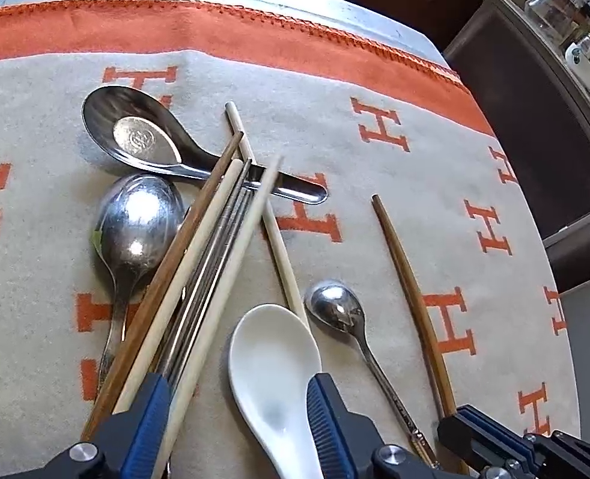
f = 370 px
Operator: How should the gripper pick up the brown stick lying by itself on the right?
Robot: Grip it gently near its middle, with the fingers closing across its thin width.
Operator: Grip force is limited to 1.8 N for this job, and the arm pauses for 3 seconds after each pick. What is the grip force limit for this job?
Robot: The grip force limit is 1.8 N.
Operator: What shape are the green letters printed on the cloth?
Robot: H shapes, but they're orange, not green.
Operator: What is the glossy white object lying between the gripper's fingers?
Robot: A spoon.
Operator: which of the white spoon at pixel (283,413) and point (158,25) does the camera see from farther away
Answer in a sentence.
Robot: Between the white spoon at pixel (283,413) and point (158,25), the object deeper in the scene is point (158,25).
Operator: Which sits in front relative to the camera, point (3,315) or point (535,241)? Answer in a sentence.
Robot: Comparing point (3,315) and point (535,241), the smaller distance from the camera belongs to point (3,315).
